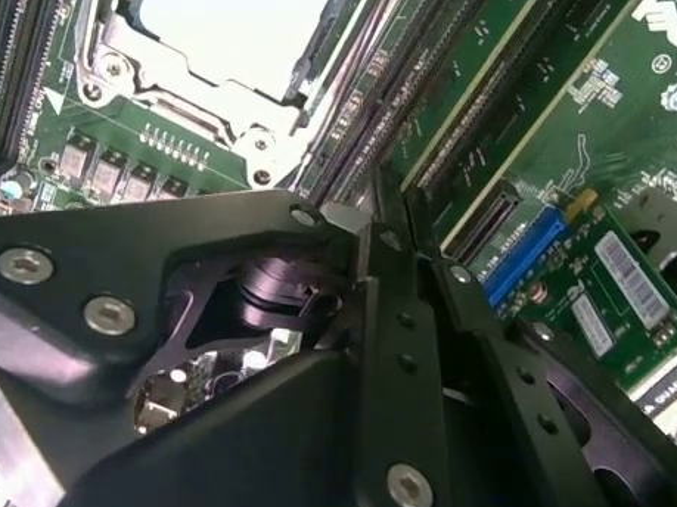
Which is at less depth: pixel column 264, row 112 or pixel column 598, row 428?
Pixel column 598, row 428

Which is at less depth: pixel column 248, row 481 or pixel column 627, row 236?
Pixel column 248, row 481

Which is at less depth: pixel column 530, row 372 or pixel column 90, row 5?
Pixel column 530, row 372

